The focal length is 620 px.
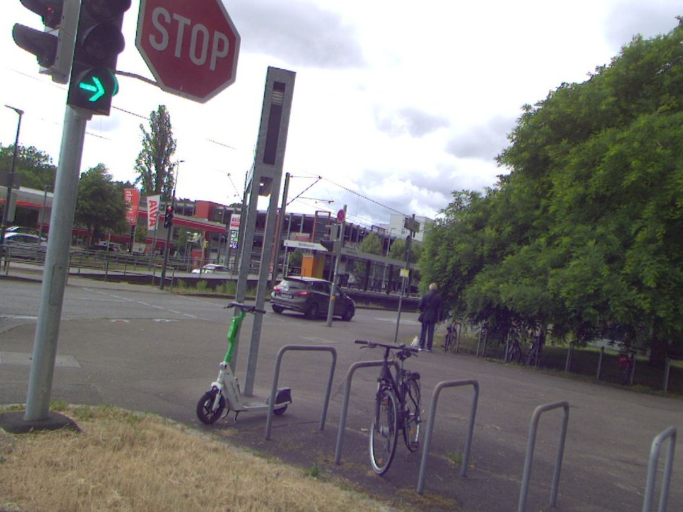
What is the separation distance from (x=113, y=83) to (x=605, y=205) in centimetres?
1620

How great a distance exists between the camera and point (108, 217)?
1977 inches

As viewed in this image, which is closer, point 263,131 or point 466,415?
point 263,131

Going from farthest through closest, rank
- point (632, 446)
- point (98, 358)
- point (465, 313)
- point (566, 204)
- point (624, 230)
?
point (465, 313), point (566, 204), point (624, 230), point (98, 358), point (632, 446)

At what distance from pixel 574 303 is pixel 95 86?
12902 millimetres

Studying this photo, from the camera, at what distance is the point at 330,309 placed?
79.1 ft

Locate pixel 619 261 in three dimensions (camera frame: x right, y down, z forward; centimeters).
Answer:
(705, 16, 1566)

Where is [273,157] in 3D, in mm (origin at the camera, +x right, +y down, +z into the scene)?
(-827, -1144, 7650)

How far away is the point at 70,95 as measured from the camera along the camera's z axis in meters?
4.35

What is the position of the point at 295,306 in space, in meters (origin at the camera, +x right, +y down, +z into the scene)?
(-1.66, 1.81, 22.73)

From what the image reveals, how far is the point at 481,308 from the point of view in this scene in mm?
17234

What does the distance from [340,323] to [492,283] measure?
690cm

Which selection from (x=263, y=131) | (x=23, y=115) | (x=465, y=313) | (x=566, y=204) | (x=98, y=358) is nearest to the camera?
(x=263, y=131)

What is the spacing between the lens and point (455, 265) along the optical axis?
1871cm

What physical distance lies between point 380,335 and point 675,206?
31.0ft

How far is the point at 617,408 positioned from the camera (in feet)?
37.5

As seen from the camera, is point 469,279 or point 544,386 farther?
point 469,279

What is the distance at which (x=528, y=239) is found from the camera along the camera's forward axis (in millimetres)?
19501

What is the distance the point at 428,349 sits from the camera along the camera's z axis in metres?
16.6

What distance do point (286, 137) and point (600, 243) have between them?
38.5 feet

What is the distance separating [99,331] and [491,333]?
11588 mm

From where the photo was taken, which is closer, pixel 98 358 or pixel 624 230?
pixel 98 358

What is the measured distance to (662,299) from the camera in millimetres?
14517
